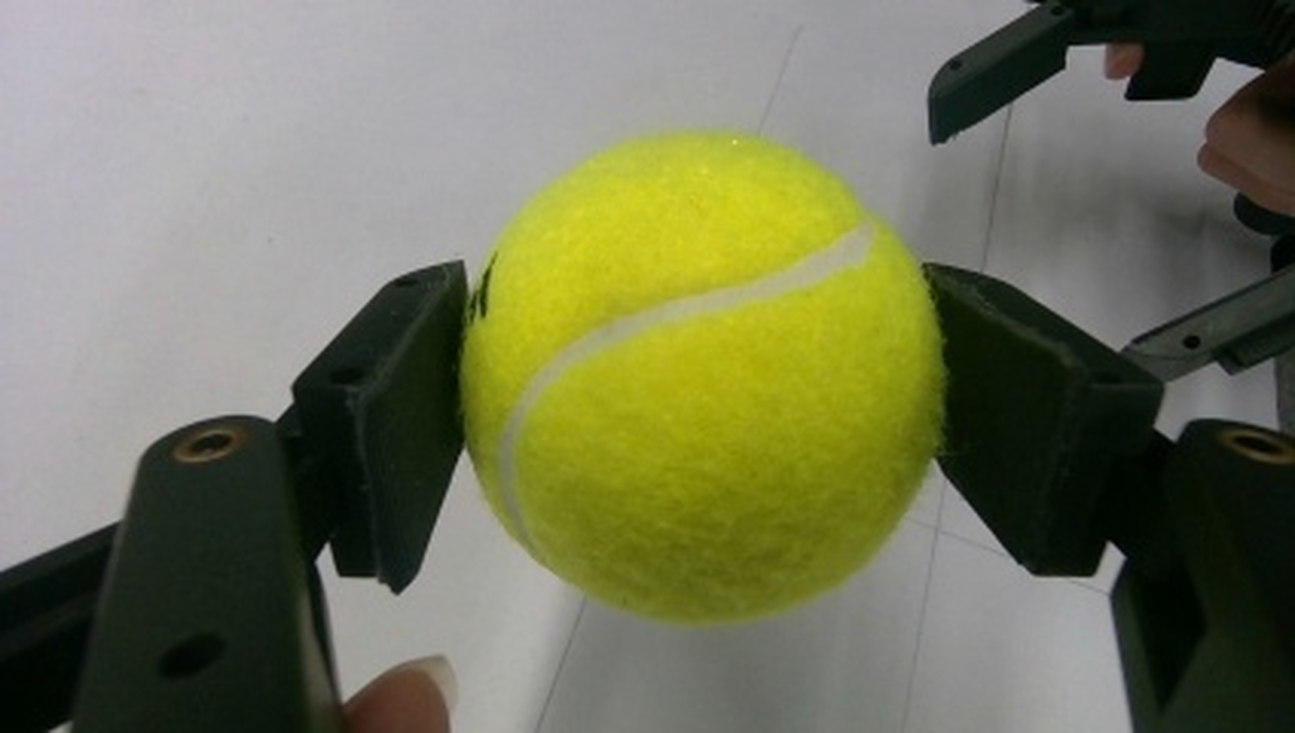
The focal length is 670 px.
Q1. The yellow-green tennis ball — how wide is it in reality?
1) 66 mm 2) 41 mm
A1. 1) 66 mm

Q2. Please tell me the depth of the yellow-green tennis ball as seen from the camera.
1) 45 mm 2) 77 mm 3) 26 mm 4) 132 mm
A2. 2) 77 mm

